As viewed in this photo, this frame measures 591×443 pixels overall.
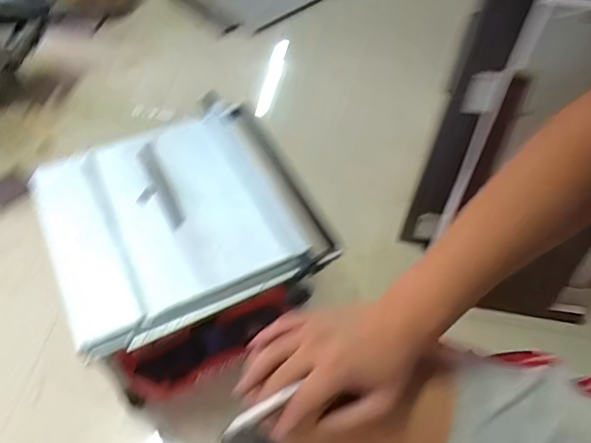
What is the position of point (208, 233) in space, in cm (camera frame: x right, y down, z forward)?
(-14.5, 2.0, 82.9)

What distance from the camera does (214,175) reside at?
2.888 ft

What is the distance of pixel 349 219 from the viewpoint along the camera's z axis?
53.90 inches

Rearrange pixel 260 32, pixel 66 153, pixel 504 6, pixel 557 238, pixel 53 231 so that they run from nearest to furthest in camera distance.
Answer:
1. pixel 557 238
2. pixel 504 6
3. pixel 53 231
4. pixel 66 153
5. pixel 260 32

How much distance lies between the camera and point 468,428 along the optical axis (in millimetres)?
439

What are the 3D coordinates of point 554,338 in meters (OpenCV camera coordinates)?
(0.557, 0.252, 1.066)

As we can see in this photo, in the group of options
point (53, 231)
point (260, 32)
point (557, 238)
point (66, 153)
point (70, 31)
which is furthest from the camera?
point (260, 32)

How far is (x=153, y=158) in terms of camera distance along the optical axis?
0.888 m

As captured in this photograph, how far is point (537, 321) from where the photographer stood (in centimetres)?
108.0

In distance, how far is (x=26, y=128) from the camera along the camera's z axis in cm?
137.4

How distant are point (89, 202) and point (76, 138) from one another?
1.968 feet

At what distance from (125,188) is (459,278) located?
62.0 cm

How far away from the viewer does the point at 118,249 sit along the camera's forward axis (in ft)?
2.652

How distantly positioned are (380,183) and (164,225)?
0.662 m

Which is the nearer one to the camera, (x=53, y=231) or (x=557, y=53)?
(x=557, y=53)

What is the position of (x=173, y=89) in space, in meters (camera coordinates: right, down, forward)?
(-0.467, -0.506, 1.900)

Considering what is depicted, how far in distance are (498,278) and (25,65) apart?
1.391 meters

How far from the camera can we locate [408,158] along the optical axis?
4.127ft

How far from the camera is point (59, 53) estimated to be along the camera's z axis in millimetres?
1424

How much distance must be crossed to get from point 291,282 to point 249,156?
0.270 meters

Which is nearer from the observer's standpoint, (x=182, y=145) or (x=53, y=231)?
(x=53, y=231)

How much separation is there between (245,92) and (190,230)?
1.225 m

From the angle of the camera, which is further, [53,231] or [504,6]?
[53,231]
